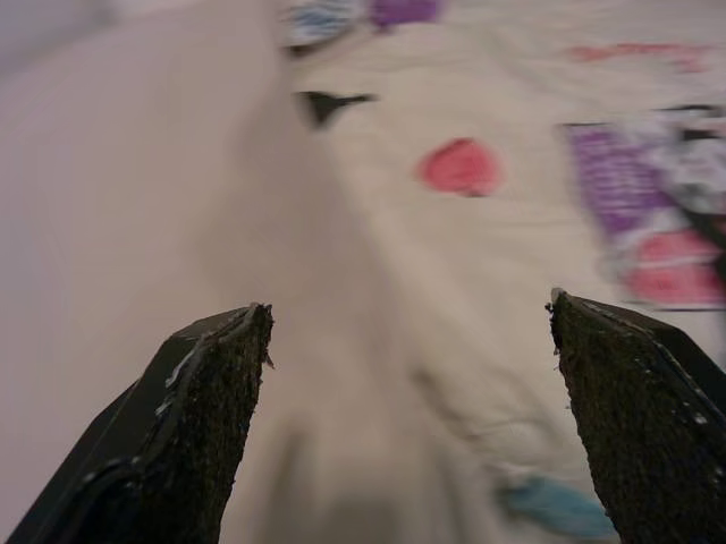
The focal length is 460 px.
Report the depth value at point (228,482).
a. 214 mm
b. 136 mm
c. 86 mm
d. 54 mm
c.
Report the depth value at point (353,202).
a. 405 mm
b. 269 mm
a.
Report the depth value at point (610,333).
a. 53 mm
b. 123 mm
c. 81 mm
c.
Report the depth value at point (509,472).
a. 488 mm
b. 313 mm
b.
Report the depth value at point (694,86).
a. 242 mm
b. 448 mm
b.
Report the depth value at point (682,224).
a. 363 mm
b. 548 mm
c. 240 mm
a.
